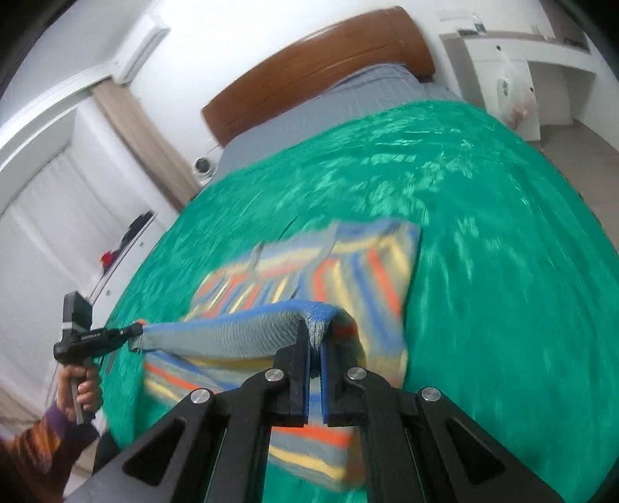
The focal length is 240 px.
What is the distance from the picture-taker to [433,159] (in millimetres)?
352

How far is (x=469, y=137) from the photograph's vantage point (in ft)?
1.172

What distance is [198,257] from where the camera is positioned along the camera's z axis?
0.580 meters

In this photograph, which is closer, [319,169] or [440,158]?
[440,158]

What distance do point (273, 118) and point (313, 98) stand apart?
392 millimetres

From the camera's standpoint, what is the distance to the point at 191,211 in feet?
3.565

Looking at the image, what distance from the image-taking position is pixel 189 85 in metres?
1.400

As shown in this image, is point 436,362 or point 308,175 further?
point 308,175

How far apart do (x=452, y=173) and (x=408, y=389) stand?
12.45 inches

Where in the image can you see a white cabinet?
[522, 65]

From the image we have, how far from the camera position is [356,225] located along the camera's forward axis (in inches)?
13.29

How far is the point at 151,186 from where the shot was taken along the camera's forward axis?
1.918 m

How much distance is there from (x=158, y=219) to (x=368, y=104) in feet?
6.972

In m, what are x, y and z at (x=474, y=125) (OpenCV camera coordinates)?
(0.395, -0.334, 0.397)

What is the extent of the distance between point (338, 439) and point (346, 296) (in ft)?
0.529

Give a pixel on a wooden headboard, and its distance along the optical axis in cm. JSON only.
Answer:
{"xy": [317, 65], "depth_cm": 111.5}

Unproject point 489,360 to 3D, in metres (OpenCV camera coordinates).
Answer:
(0.150, 0.082, 0.145)

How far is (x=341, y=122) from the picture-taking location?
0.904 meters

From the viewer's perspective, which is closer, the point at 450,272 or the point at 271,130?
the point at 450,272
